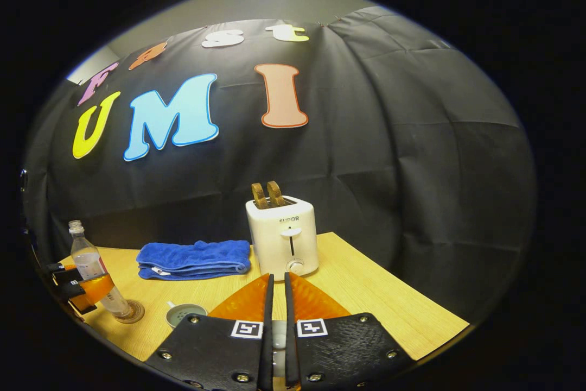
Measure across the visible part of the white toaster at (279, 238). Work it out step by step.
True span ≈ 12.4 cm
Endpoints: (252, 242), (315, 233)
Span in the image = √((315 − 252)² + (242 − 233)²) = 64 px
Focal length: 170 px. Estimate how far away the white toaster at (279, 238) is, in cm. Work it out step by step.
Depth = focal length × true span ÷ span in the image = 170 × 12.4 ÷ 64 = 32.9 cm
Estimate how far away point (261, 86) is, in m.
0.484
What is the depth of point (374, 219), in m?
0.509
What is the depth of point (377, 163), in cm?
47.3
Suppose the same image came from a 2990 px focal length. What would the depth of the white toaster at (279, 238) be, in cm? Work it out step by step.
Depth = focal length × true span ÷ span in the image = 2990 × 12.4 ÷ 64 = 579.3 cm
